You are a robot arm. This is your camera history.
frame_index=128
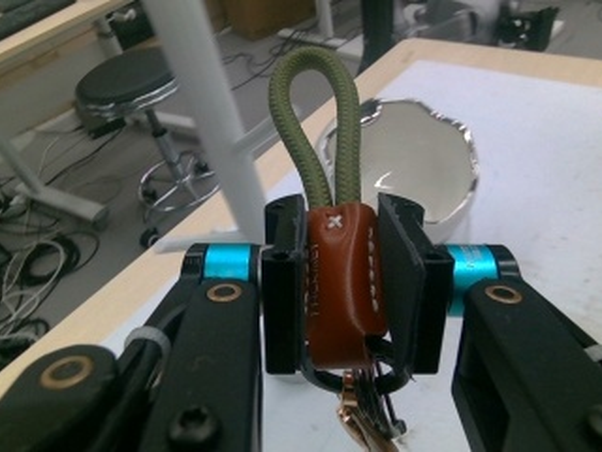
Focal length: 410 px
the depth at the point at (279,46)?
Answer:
2.43m.
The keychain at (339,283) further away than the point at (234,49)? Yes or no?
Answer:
No.
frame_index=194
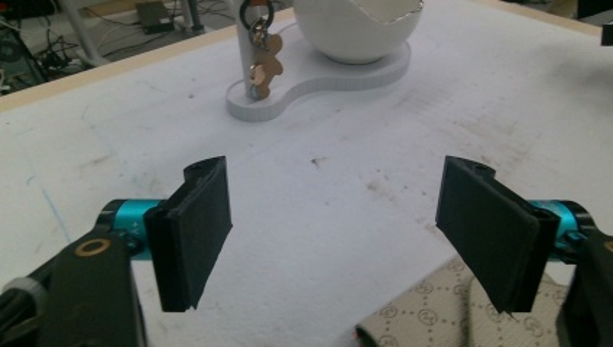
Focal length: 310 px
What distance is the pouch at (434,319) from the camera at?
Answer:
0.15m.
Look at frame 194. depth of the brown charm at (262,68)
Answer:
0.28m.
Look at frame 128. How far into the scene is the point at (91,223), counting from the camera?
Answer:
1.42m.
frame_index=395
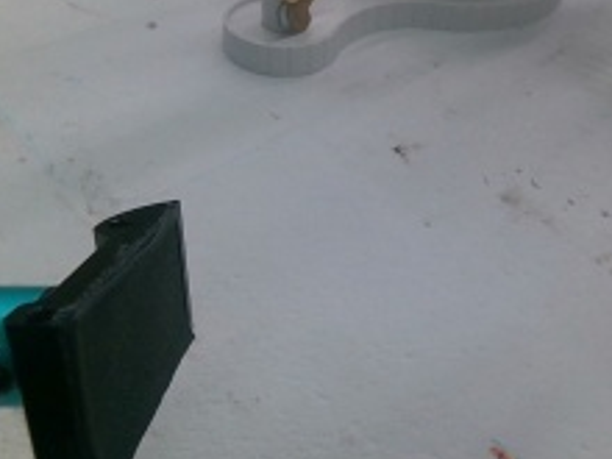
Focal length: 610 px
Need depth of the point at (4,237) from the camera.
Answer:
0.22m.
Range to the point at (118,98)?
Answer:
0.28m.
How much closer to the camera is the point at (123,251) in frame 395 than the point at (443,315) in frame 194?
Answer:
0.06m.
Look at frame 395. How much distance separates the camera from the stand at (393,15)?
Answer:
0.33m.
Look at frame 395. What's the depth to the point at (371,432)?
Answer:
0.17m.
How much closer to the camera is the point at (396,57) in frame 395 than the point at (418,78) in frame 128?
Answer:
0.28m.
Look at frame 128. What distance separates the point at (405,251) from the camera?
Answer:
0.09m.
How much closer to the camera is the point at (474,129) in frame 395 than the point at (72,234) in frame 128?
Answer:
1.17m.
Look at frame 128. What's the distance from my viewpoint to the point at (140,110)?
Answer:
1.05m.
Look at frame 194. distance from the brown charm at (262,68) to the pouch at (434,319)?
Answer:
0.23m.
